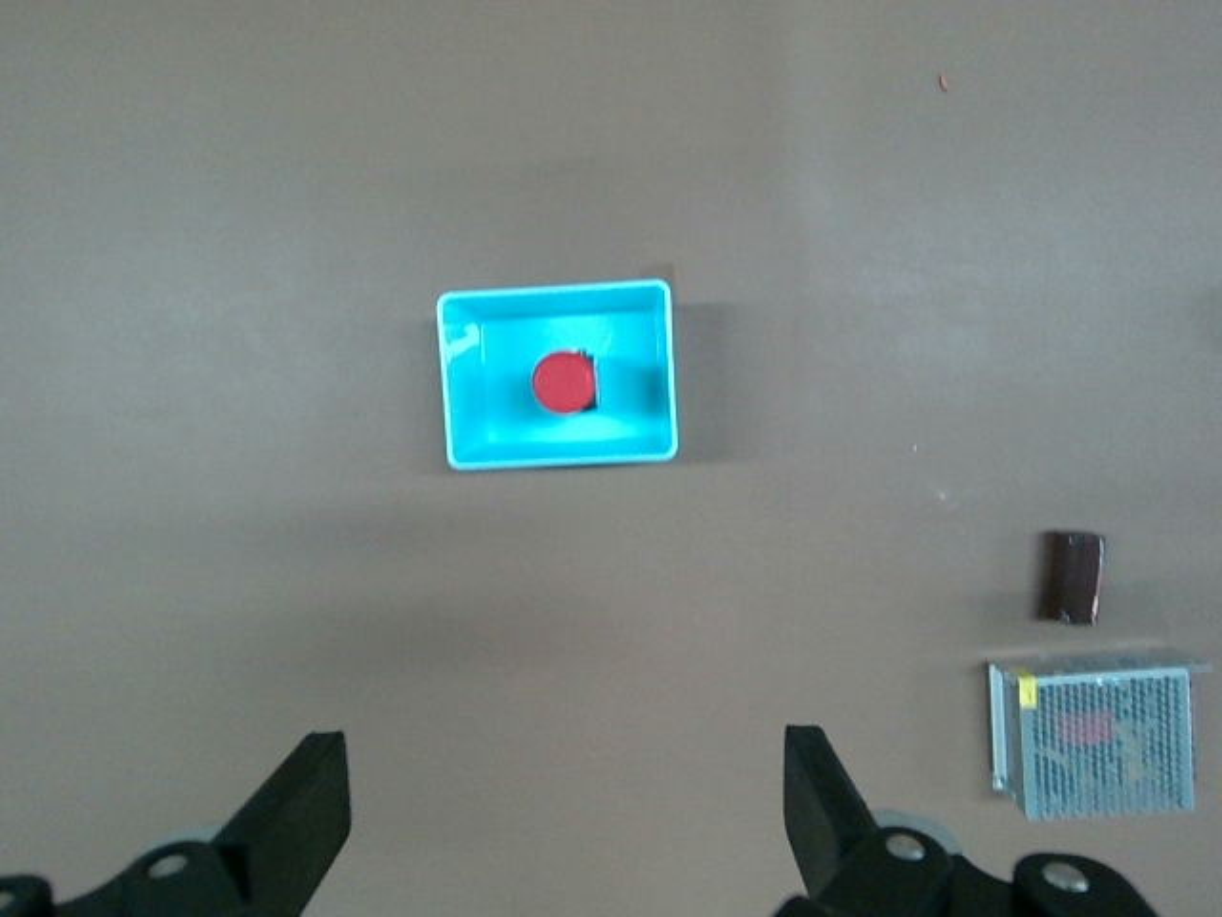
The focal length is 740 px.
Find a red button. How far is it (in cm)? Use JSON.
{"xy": [562, 381], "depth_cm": 44.7}
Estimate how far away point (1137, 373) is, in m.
0.50
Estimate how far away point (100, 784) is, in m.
0.58
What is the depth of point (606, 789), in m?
0.55
